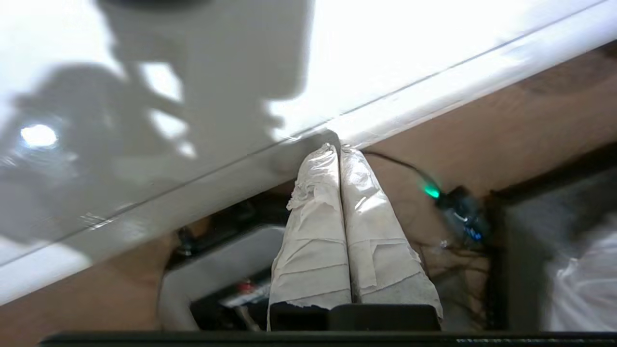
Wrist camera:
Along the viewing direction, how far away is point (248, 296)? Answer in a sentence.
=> The camera sees point (248, 296) at a depth of 63.2 centimetres.
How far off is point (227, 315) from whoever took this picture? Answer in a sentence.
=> The camera is separated from point (227, 315) by 64.2 centimetres.
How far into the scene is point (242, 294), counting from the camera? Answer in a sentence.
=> In camera coordinates, point (242, 294) has a depth of 63.0 centimetres.
